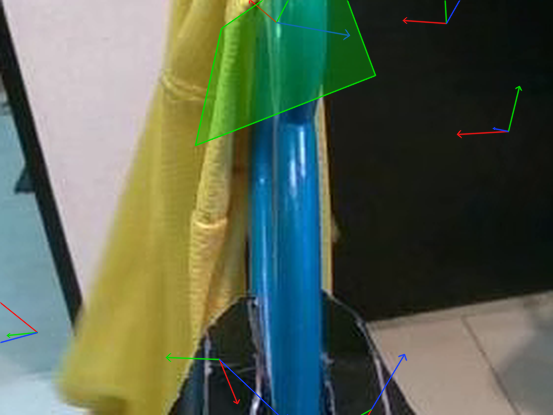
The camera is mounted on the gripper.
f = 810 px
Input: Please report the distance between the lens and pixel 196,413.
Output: approx. 76 mm
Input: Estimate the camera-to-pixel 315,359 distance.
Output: approx. 78 mm
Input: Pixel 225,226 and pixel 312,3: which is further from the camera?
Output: pixel 225,226
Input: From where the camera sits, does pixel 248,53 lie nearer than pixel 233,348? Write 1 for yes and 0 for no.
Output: 0
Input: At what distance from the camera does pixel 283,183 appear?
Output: approx. 81 mm
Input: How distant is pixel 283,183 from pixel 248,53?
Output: approx. 35 mm
